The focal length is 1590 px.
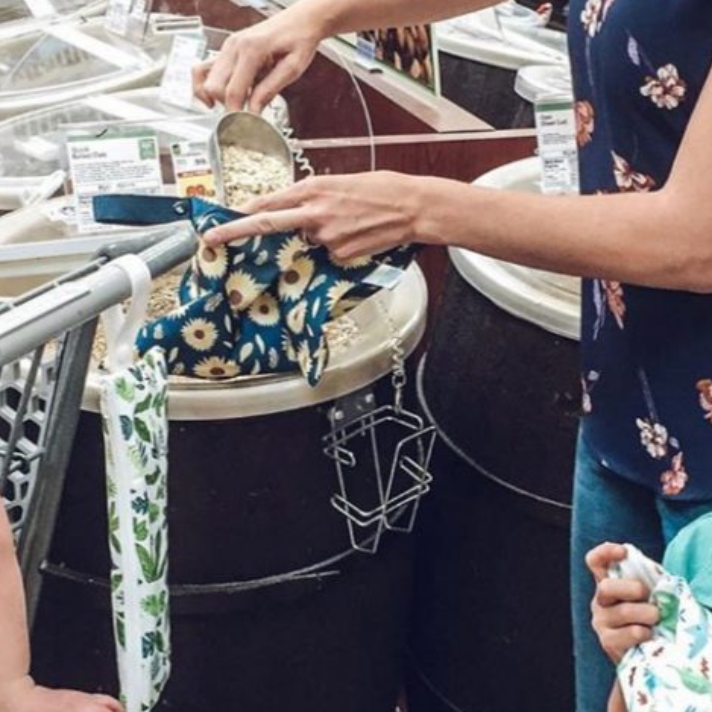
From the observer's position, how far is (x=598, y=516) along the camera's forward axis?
1.63 m

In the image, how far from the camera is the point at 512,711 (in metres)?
2.10

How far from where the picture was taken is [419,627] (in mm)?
2206

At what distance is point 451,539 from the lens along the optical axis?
2087 millimetres

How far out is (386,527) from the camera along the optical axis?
6.10ft

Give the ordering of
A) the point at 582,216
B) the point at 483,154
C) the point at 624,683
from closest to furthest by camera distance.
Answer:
the point at 624,683, the point at 582,216, the point at 483,154

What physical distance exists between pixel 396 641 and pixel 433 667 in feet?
0.62

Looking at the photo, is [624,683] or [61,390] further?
[61,390]

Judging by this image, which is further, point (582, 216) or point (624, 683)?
point (582, 216)

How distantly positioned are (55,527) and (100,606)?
134mm

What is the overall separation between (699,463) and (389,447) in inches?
19.2

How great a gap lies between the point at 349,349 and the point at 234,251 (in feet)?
0.81

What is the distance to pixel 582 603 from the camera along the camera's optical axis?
1677 millimetres

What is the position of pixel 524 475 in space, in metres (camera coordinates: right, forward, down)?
(0.21, 1.96, 0.15)

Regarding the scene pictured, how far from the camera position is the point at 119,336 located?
4.55 feet

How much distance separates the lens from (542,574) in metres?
2.01

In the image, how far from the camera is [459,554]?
2081 millimetres

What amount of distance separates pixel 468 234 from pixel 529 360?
542mm

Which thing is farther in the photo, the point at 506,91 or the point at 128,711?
the point at 506,91

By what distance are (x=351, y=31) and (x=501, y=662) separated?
84cm

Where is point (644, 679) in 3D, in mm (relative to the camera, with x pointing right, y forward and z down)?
(200, 1100, 224)

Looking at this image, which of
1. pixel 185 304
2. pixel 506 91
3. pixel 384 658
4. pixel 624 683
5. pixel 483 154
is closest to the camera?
pixel 624 683

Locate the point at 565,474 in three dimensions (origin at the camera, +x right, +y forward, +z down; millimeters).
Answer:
(257, 1945, 145)
